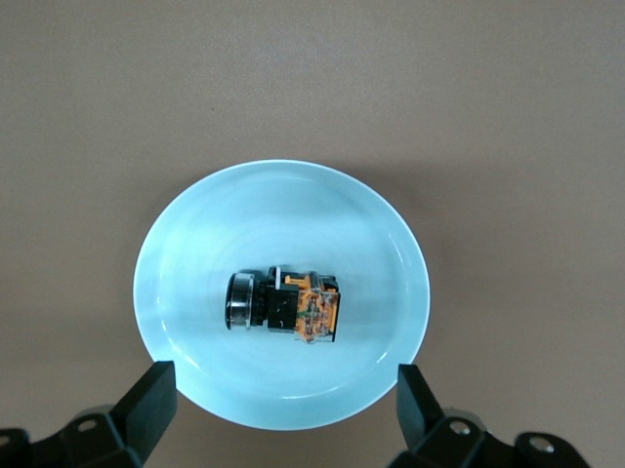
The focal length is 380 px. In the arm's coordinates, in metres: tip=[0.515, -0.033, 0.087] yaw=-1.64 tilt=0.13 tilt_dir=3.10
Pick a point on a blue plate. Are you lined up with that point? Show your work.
Blue plate: pixel (294, 214)
Going straight down, the gripper lands at: (295, 310)
Gap right in the picture ≈ -0.001 m
Gap up in the picture ≈ 0.053 m
Picture right, in the arm's axes = (cos(yaw), sin(yaw)) = (cos(-1.64), sin(-1.64)) = (-0.069, -0.998)
Picture up, in the arm's axes = (-sin(yaw), cos(yaw)) = (0.998, -0.069)
Move = gap right · picture right + gap up · picture up = -0.001 · (-0.069, -0.998) + 0.053 · (0.998, -0.069) = (0.053, -0.003) m
New position = tip + move = (0.515, -0.033) + (0.053, -0.003) = (0.568, -0.036) m
Length of the move = √(0.053² + (-0.003)²) = 0.053 m
Lined up (within 0.02 m)? 0.053 ≥ 0.02, so no
